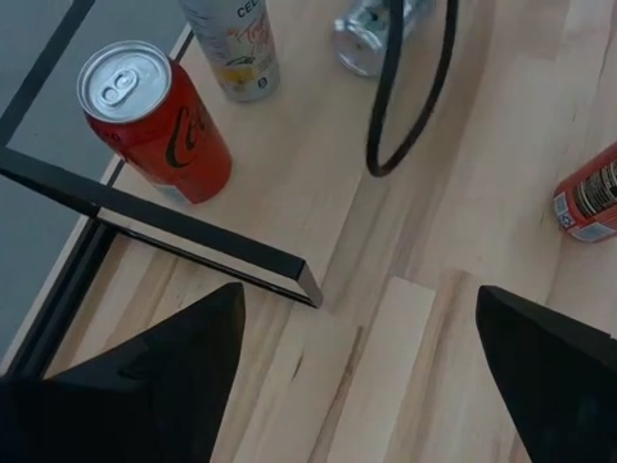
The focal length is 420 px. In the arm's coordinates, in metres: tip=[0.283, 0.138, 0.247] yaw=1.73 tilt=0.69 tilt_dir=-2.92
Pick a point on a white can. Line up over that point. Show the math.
White can: pixel (228, 45)
Where the gripper would land: (364, 359)
Error right in the image ≈ -0.093 m
Error up in the image ≈ 0.209 m
Image right, in the arm's axes = (cos(yaw), sin(yaw)) = (cos(1.73), sin(1.73)) = (-0.159, 0.987)
Image up, in the arm's axes = (-sin(yaw), cos(yaw)) = (-0.987, -0.159)
Move = error right · image right + error up · image up = -0.093 · (-0.159, 0.987) + 0.209 · (-0.987, -0.159) = (-0.191, -0.125) m
New position = tip + move = (0.283, 0.138) + (-0.191, -0.125) = (0.092, 0.013) m
Distance to move = √((-0.191)² + (-0.125)²) = 0.228 m
Lined up to begin with (within 0.02 m)? 0.228 ≥ 0.02, so no
